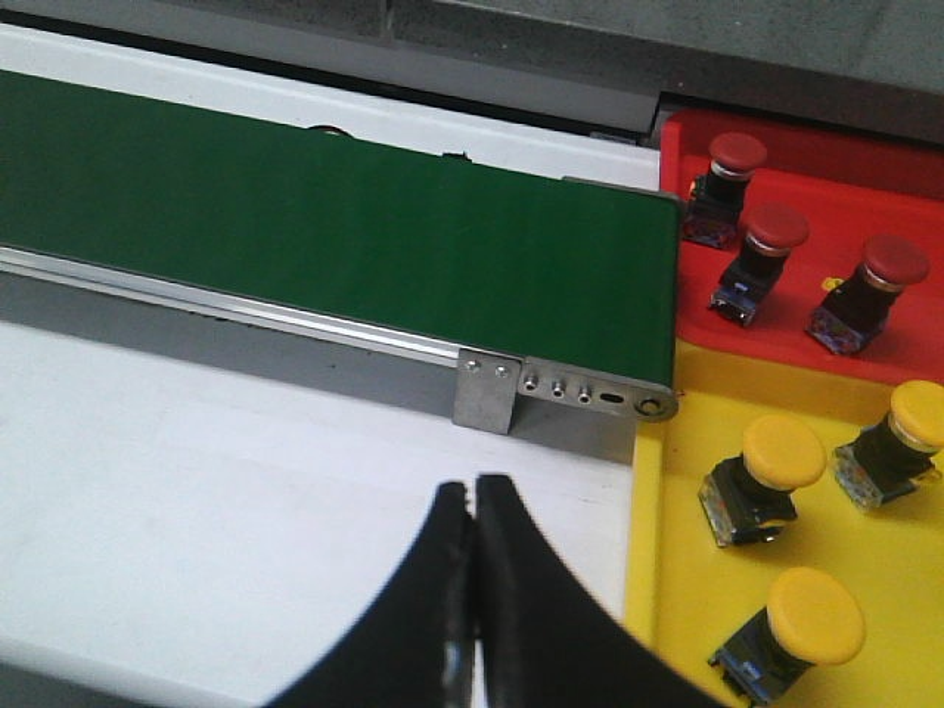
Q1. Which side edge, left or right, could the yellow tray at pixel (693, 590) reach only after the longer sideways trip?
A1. Left

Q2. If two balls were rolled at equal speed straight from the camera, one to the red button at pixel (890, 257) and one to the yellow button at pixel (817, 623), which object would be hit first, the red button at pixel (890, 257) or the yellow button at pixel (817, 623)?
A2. The yellow button

